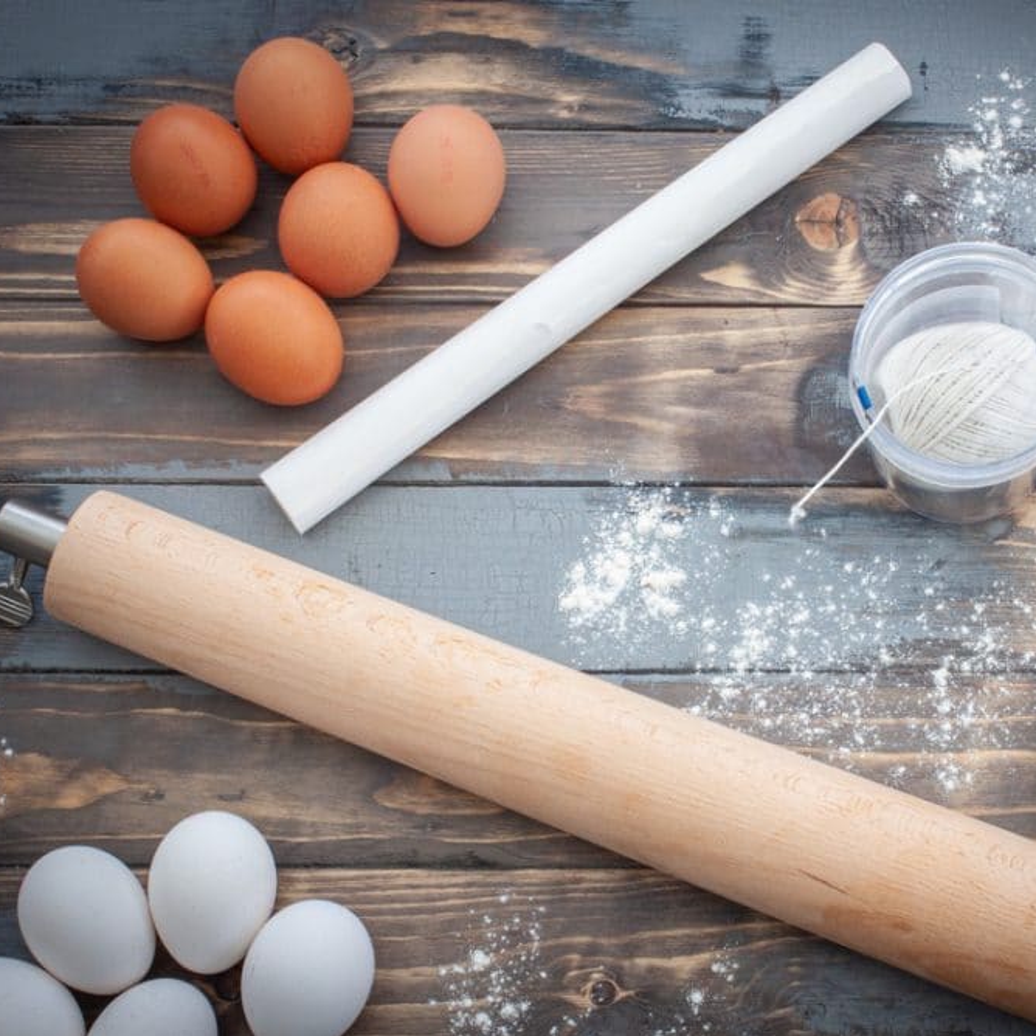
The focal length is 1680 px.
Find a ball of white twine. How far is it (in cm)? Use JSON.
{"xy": [956, 397], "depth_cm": 55.8}
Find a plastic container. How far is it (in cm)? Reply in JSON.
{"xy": [954, 304], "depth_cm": 60.7}
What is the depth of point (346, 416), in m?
0.60
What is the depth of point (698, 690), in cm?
59.4
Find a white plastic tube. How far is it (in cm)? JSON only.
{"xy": [582, 287], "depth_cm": 59.7}
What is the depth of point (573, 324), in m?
0.60
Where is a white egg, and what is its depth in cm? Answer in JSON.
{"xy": [210, 889], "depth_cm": 54.9}
